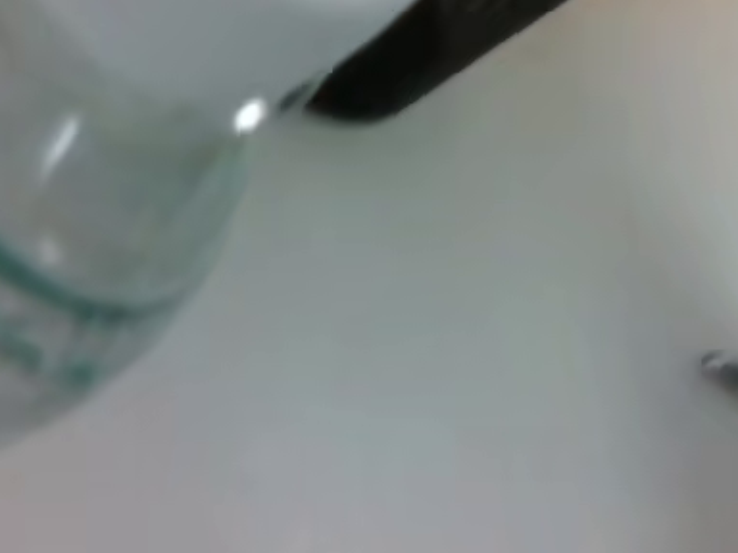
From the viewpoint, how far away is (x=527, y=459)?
0.319 meters

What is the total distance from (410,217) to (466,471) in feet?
0.231

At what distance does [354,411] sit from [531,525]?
61 mm

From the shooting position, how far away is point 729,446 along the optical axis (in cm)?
37.4

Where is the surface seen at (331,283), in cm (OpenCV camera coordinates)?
(-1.0, 0.2, 29.9)

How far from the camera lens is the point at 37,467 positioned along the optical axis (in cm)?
23.7

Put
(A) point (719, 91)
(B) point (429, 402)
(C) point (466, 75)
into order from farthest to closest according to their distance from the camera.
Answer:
(A) point (719, 91) > (C) point (466, 75) > (B) point (429, 402)

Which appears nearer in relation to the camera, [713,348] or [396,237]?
[396,237]

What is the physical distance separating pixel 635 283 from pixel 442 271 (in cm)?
8.1

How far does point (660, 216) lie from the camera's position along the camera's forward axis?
39.4cm

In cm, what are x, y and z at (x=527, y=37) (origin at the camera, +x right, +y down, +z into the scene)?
(5.2, -7.9, 38.5)

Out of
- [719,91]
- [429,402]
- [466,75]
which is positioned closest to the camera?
[429,402]

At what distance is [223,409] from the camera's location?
26.7cm

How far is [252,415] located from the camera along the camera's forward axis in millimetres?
271

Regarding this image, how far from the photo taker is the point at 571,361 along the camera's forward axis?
34.3 cm

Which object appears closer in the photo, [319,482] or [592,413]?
[319,482]

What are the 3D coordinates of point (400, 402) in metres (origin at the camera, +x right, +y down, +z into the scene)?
(0.008, 0.032, 0.299)

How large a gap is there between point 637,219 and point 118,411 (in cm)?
20.1

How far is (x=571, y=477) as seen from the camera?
32.7cm

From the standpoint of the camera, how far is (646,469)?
34.7 cm

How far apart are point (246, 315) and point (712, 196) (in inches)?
8.11

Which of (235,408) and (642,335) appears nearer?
(235,408)

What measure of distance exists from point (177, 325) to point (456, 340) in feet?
0.280
